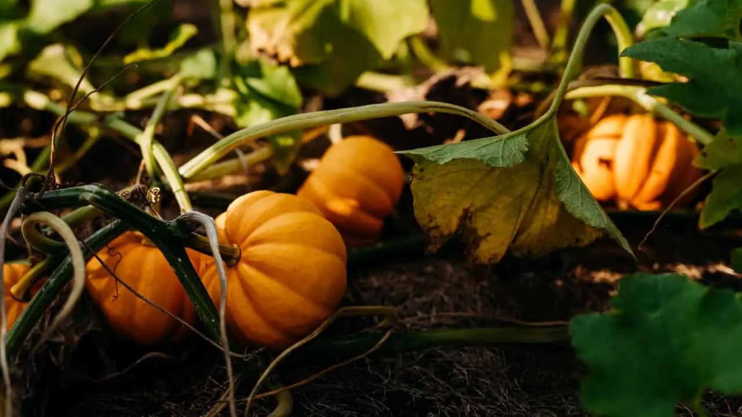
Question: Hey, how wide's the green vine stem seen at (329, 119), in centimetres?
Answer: 0.8 centimetres

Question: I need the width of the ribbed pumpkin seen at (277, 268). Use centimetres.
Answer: 8.7 centimetres

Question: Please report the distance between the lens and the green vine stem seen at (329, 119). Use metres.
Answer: 0.733 metres

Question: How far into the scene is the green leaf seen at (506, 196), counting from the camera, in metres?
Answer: 0.716 metres

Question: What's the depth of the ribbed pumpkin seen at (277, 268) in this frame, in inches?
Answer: 27.0 inches

